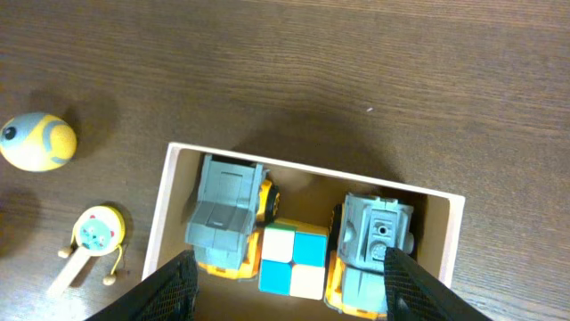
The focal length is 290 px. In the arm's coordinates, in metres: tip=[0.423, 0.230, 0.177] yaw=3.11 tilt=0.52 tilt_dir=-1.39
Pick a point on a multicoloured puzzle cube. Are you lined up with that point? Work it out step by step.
Multicoloured puzzle cube: at (294, 251)
Where the gripper would land: (306, 211)
Error right in the image ≈ -0.006 m
Error up in the image ≈ -0.026 m
Image right, in the arm's axes = (cos(yaw), sin(yaw)) = (cos(3.11), sin(3.11)) = (-1.000, 0.032)
Image up, in the arm's axes = (-sin(yaw), cos(yaw)) = (-0.032, -1.000)
Move = error right · image right + error up · image up = -0.006 · (-1.000, 0.032) + (-0.026) · (-0.032, -1.000) = (0.007, 0.026) m
Target = tip + move = (0.423, 0.230) + (0.007, 0.026) = (0.430, 0.256) m
Distance to move = √(0.007² + 0.026²) = 0.027 m
Lined up (within 0.02 m)? 0.027 ≥ 0.02, so no
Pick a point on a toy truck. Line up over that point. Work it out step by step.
Toy truck: at (238, 195)
Where the gripper would land: (306, 211)
Error right in the image ≈ -0.050 m
Error up in the image ≈ 0.016 m
Image right, in the arm's axes = (cos(yaw), sin(yaw)) = (cos(3.11), sin(3.11)) = (-1.000, 0.032)
Image up, in the arm's axes = (-sin(yaw), cos(yaw)) = (-0.032, -1.000)
Move = error right · image right + error up · image up = -0.050 · (-1.000, 0.032) + 0.016 · (-0.032, -1.000) = (0.049, -0.018) m
Target = tip + move = (0.423, 0.230) + (0.049, -0.018) = (0.472, 0.212) m
Distance to move = √(0.049² + (-0.018)²) = 0.052 m
Lined up already (within 0.02 m)? 0.052 ≥ 0.02, so no
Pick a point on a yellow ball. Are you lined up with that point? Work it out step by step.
Yellow ball: at (38, 139)
Where the gripper would land: (306, 211)
Error right in the image ≈ -0.246 m
Error up in the image ≈ 0.065 m
Image right, in the arm's axes = (cos(yaw), sin(yaw)) = (cos(3.11), sin(3.11)) = (-1.000, 0.032)
Image up, in the arm's axes = (-sin(yaw), cos(yaw)) = (-0.032, -1.000)
Move = error right · image right + error up · image up = -0.246 · (-1.000, 0.032) + 0.065 · (-0.032, -1.000) = (0.244, -0.073) m
Target = tip + move = (0.423, 0.230) + (0.244, -0.073) = (0.667, 0.157) m
Distance to move = √(0.244² + (-0.073)²) = 0.255 m
Lined up (within 0.02 m)? 0.255 ≥ 0.02, so no
